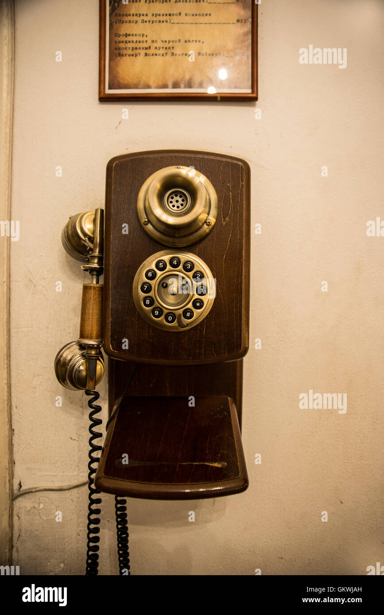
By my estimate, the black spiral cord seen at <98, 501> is 20in from the camera.
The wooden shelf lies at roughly 17in from the camera.
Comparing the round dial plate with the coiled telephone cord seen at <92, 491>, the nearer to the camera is the round dial plate.
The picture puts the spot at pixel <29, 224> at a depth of 22in.
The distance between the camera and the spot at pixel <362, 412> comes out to 22in.
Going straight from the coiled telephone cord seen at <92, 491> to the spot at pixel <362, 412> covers 15in.
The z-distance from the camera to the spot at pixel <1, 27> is 21in.
